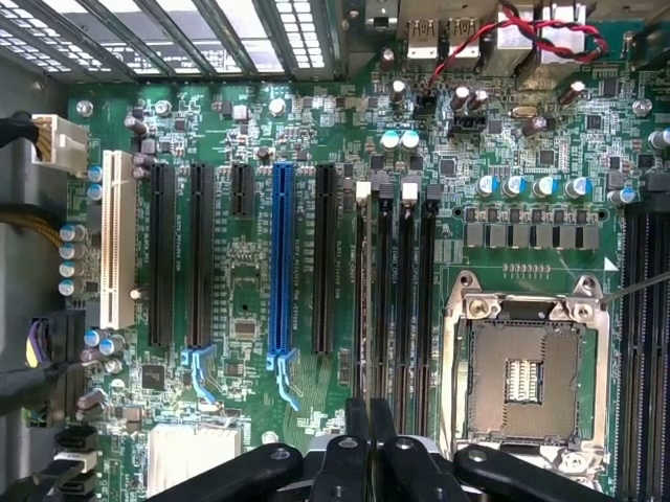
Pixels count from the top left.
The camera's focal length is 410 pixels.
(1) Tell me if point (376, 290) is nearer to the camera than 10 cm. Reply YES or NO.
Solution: NO
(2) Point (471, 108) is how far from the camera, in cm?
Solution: Around 19.3 cm
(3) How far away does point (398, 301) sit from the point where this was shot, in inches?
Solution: Around 7.8 in
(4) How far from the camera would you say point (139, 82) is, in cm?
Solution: Around 20.8 cm
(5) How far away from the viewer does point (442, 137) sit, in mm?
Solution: Around 198 mm
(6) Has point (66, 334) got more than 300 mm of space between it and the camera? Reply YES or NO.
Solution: NO
